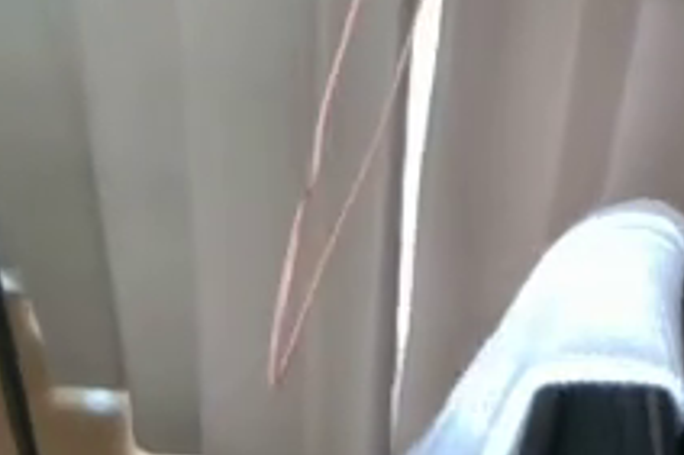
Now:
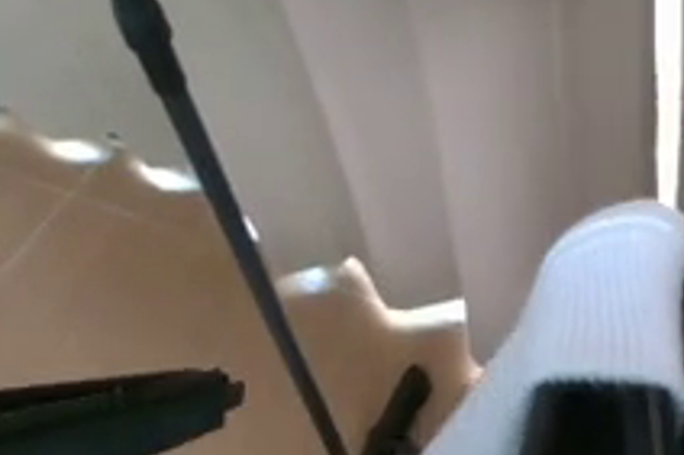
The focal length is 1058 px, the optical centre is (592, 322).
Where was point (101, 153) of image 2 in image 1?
out of view
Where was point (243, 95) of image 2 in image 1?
[61, 204]
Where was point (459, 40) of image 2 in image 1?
[243, 191]
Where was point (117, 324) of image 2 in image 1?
out of view
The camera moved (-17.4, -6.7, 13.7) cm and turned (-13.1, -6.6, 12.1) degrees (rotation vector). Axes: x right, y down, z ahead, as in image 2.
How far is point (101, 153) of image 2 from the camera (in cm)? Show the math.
In image 1: out of view, so can't triangulate
Depth by eye ≈ 186.4 cm
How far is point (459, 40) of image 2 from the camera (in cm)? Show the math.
In image 1: (243, 191)
Lens distortion: small
With the camera's turn undone = (243, 191) rotated by (13.1, 6.6, -12.1) degrees = (315, 11)
Parallax in x = 315 − 459 = -144 px
Pixels from centre = 315 − 592 = -277 px
Depth = (focal length × move right − pixels from centre × move ahead) / parallax = (1058 × (-17.4) − (-277) × 13.7) / (-144) = (-18409.2 − (-3794.9)) / (-144) = -14614.3 / (-144) = 101.5 cm
